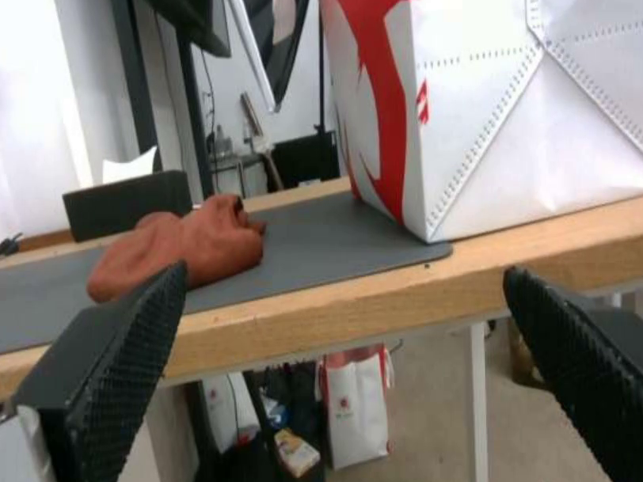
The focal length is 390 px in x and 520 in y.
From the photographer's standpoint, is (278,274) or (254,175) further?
(254,175)

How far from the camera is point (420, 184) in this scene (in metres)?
0.283

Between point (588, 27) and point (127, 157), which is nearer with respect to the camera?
point (588, 27)

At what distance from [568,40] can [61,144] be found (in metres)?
0.972

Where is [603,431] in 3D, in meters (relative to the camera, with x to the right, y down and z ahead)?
(0.062, 0.032, 0.085)

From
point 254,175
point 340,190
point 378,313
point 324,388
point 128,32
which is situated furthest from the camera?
point 254,175

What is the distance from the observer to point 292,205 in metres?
0.637

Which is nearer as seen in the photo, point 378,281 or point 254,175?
point 378,281

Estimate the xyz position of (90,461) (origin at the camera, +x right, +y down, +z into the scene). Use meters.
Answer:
(-0.043, 0.031, 0.069)

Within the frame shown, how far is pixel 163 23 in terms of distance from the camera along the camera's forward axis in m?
1.192

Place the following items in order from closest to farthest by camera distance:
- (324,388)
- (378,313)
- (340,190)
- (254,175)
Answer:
(378,313) < (340,190) < (324,388) < (254,175)

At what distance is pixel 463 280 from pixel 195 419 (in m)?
1.136

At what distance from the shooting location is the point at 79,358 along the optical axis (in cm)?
7.5

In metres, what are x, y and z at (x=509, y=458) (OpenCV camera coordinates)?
(0.585, 0.510, 1.192)

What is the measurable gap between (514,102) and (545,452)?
120.2 centimetres

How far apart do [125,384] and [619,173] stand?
0.344 m

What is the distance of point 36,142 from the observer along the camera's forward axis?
2.832ft

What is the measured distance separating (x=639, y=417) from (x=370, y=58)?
289 millimetres

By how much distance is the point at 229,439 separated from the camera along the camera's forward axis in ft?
4.001

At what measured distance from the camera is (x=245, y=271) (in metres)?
0.319

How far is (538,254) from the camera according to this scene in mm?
233

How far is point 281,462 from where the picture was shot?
1.214 m

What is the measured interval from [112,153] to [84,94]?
119mm
